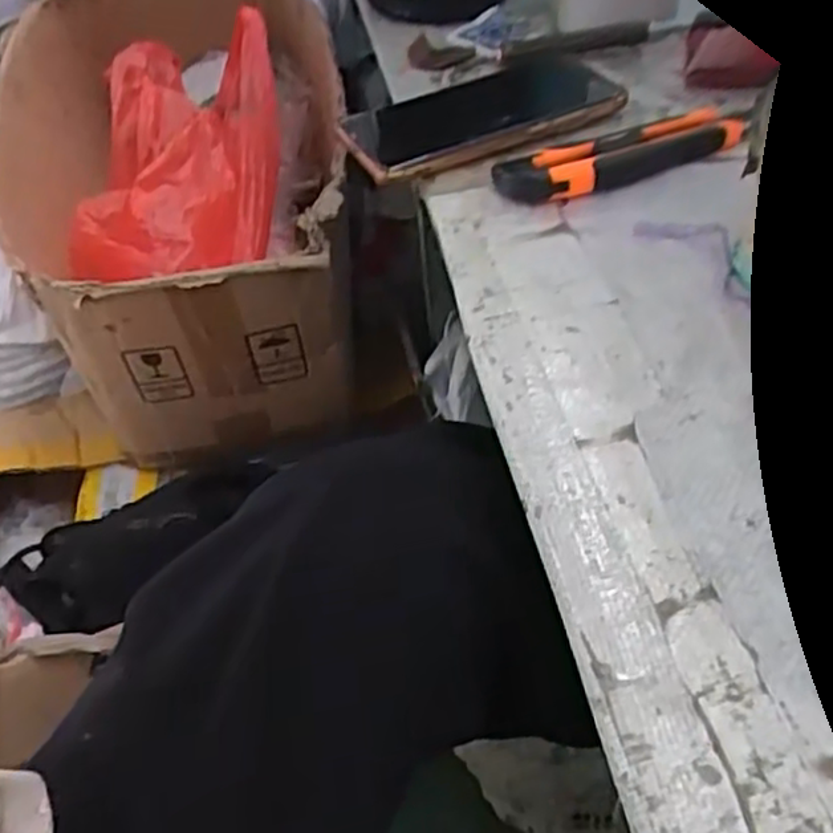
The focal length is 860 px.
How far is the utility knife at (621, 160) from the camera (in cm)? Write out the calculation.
Edges: (495, 189), (749, 122)
Actual size across the line of sight: about 14.1 cm
Size in pixels = sqrt((749 - 495)^2 + (189 - 122)^2) = 263 px
Depth = focal length * actual size / size in pixels = 860 * 14.1 / 263 = 46.1 cm
